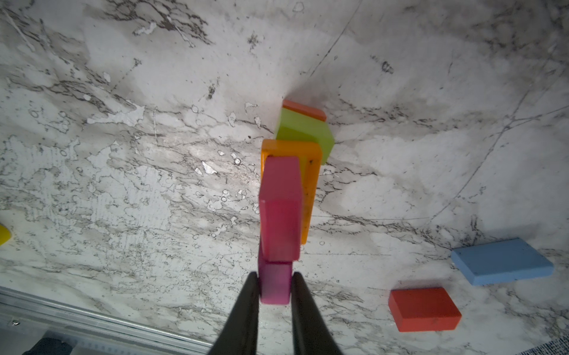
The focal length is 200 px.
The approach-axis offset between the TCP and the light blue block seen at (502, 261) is 63 millimeters.
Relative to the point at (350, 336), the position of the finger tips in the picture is higher.
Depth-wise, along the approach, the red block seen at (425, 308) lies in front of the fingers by 68 millimeters.
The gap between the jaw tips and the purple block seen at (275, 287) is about 8 millimeters.
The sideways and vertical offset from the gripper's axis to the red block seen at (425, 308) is 166 millimeters right and 138 millimeters down.
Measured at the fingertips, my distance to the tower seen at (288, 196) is 51 millimeters.
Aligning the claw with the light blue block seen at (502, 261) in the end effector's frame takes 208 millimeters right and 63 millimeters down.
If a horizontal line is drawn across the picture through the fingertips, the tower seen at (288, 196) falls above it.
